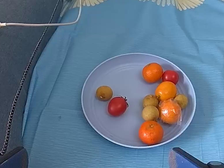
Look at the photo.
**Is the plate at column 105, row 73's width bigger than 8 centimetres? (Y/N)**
Y

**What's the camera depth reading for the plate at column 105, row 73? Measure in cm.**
about 40.2 centimetres

